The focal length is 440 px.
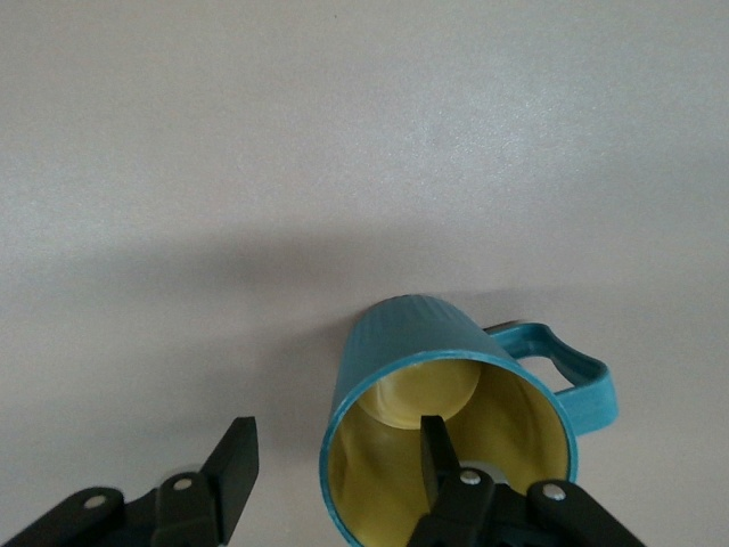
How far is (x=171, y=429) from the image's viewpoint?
0.23m

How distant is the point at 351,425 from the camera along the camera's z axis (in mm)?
211

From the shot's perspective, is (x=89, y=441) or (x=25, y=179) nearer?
(x=25, y=179)

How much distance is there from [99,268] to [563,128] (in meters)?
0.24

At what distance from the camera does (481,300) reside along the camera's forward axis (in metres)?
0.22

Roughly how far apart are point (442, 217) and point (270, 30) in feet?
0.39

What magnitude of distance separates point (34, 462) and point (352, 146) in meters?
0.24

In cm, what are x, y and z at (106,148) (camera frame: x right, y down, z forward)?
(-12.6, -6.1, 21.0)

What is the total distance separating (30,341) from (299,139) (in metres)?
0.17

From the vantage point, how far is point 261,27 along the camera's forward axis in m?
0.20

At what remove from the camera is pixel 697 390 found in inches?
9.10

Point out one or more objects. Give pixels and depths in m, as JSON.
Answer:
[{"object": "cup", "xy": [399, 342], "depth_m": 0.147}]

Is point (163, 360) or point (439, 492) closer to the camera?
point (439, 492)

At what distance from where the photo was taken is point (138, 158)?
21.1 centimetres

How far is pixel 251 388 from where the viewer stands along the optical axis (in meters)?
0.23

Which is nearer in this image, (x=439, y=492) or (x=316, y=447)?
(x=439, y=492)

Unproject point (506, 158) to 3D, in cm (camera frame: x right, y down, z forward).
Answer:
(6.7, -5.6, 21.1)

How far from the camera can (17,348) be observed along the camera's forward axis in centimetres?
22.8
